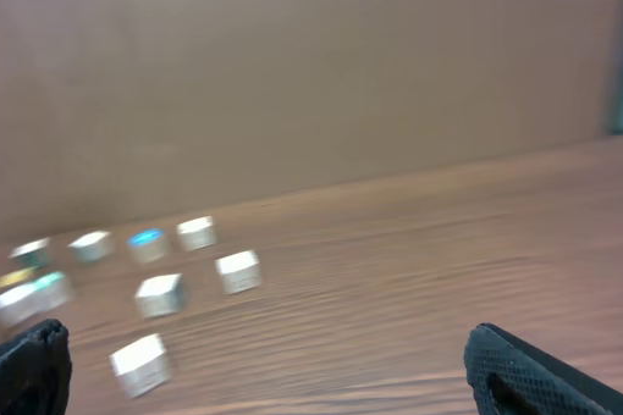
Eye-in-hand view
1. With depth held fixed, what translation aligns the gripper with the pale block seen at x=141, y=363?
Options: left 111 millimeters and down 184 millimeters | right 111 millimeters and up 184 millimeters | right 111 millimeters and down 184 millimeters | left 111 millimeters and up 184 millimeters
left 111 millimeters and down 184 millimeters
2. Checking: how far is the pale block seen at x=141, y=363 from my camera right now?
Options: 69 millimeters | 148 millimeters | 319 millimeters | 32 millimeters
319 millimeters
